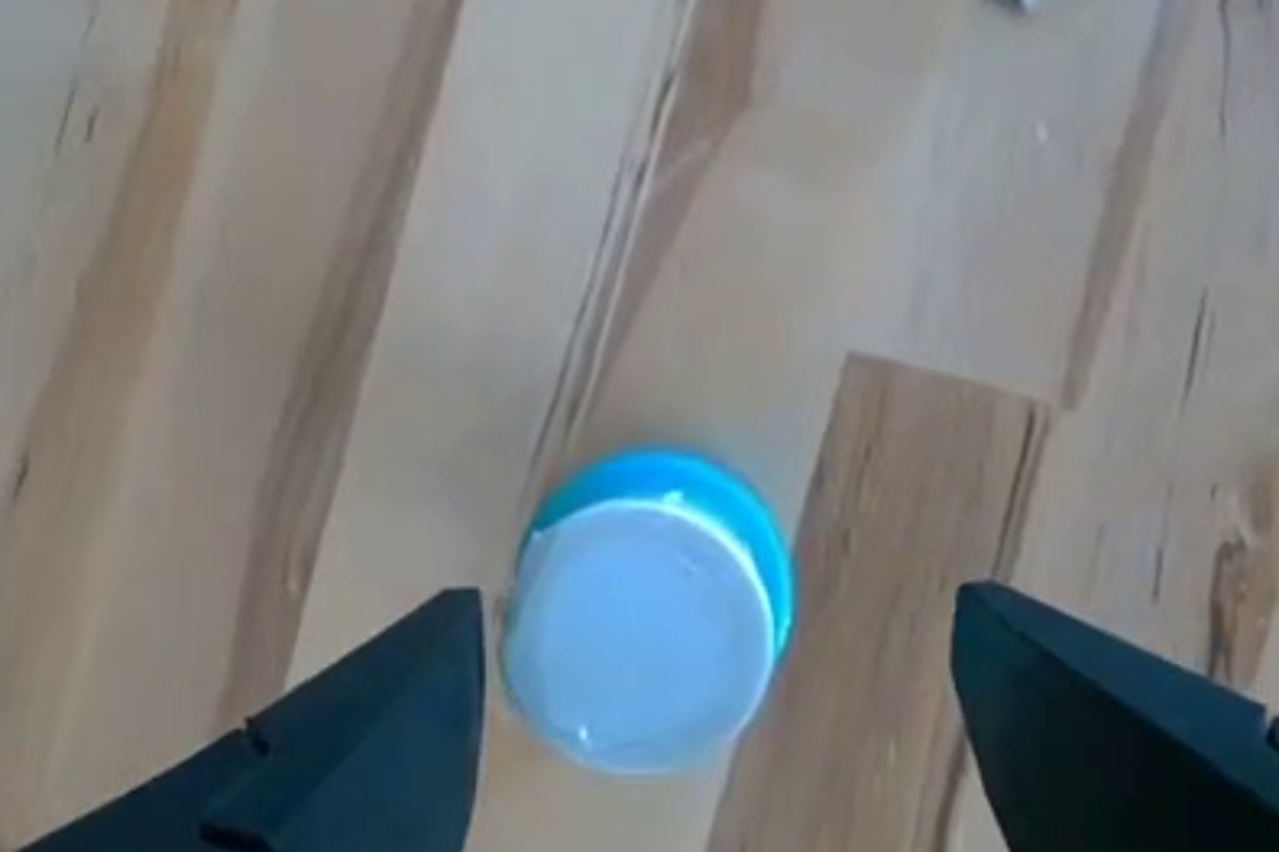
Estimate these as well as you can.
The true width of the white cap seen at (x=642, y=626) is 2.5 cm.
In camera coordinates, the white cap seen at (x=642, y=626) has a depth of 9.9 cm.
